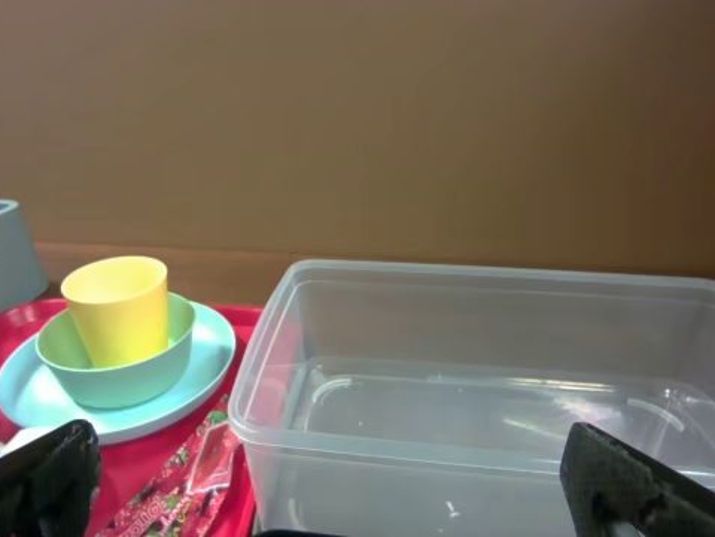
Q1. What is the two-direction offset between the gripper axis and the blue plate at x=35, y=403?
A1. The in-plane displacement from the gripper axis to the blue plate at x=35, y=403 amounts to 22.5 cm left and 17.3 cm down.

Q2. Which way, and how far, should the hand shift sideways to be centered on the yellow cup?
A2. Relative to the jaws, the side-to-side position of the yellow cup is 15.7 cm left.

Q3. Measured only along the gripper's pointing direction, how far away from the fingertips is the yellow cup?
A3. Measured along the approach axis, the fingertips are short of the yellow cup by 21.7 cm.

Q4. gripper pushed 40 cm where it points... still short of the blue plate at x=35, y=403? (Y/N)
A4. N.

